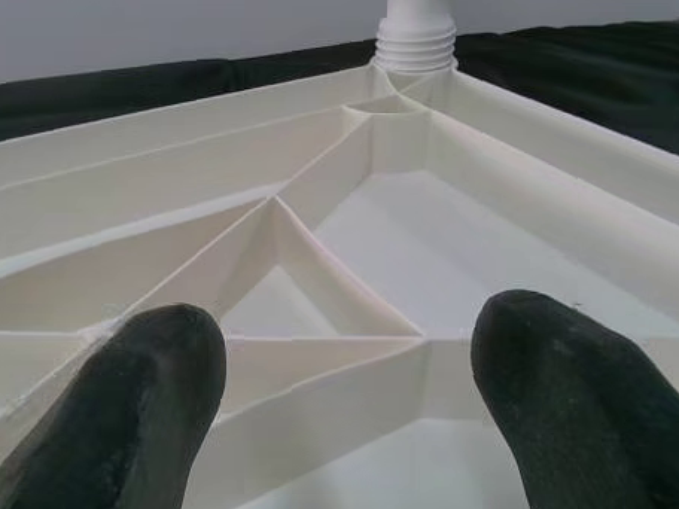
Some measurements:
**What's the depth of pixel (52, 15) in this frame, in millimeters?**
491 millimeters.

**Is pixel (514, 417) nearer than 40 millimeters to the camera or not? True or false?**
False.

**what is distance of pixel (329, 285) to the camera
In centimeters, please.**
22.3 centimeters.

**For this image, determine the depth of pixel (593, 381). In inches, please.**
2.8 inches.

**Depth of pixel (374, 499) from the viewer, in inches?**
6.7 inches.

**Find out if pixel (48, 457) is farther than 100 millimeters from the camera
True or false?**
False.

